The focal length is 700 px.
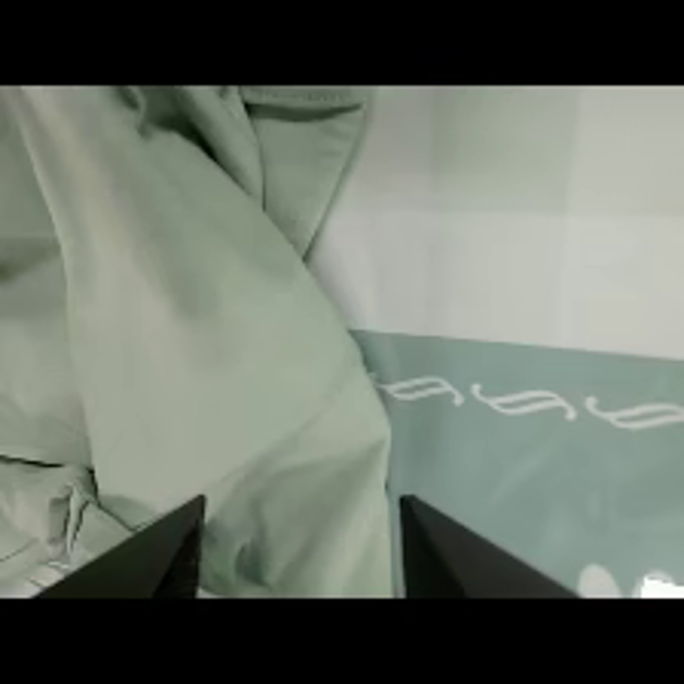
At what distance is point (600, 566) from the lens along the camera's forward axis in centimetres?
24.3

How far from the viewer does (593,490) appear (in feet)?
0.769

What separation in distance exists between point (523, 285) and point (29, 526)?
25.4 centimetres

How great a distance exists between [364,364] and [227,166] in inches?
3.28

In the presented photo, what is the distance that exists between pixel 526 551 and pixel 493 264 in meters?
0.105

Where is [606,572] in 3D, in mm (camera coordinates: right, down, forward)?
(107, 66, 243)

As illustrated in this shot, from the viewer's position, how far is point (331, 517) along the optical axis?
261 millimetres

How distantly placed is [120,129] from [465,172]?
111mm

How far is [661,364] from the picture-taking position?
8.42 inches

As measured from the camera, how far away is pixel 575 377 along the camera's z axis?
0.734 ft

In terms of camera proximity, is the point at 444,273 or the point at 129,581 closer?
the point at 129,581

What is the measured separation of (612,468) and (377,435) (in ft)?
0.256

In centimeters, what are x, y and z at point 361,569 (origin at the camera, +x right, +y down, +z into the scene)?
(2.5, 7.2, 26.7)

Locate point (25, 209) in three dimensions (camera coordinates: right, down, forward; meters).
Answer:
(-0.104, -0.066, 0.269)

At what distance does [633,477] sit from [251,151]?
0.542 feet

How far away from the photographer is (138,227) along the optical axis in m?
0.233

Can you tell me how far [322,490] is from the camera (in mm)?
260

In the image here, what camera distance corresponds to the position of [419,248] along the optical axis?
0.749 ft

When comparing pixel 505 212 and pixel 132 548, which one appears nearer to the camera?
pixel 132 548

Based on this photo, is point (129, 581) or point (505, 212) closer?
point (129, 581)

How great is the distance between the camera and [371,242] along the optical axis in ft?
0.767
